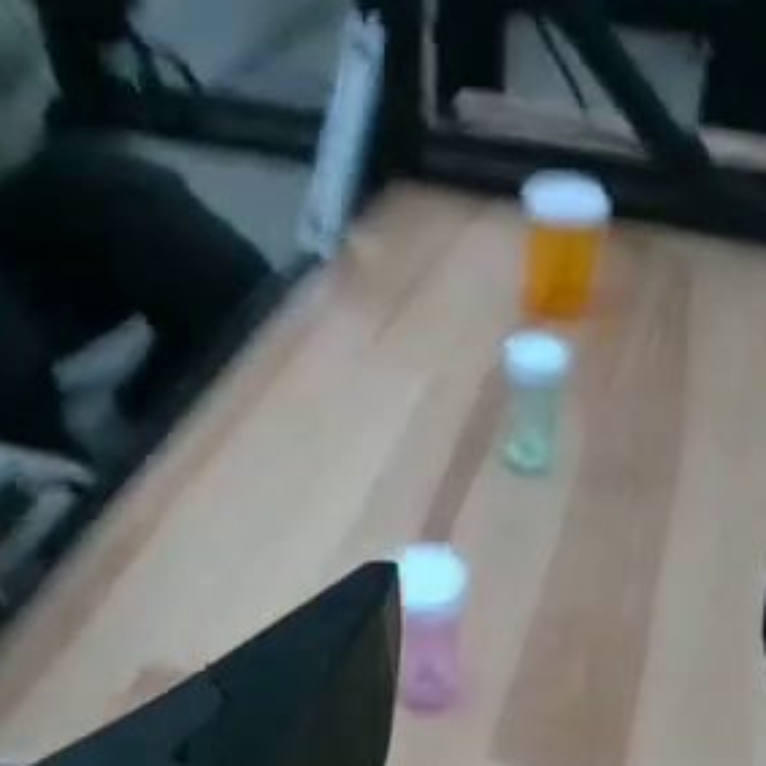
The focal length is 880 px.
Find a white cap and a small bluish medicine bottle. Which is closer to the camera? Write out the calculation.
White cap: at (567, 201), depth ≈ 47.3 cm
Small bluish medicine bottle: at (537, 353), depth ≈ 37.2 cm
Comparison: 37.2 < 47.3
Closer to the camera: small bluish medicine bottle
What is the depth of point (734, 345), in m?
0.495
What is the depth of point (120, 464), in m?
0.394
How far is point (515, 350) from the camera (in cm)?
37.4
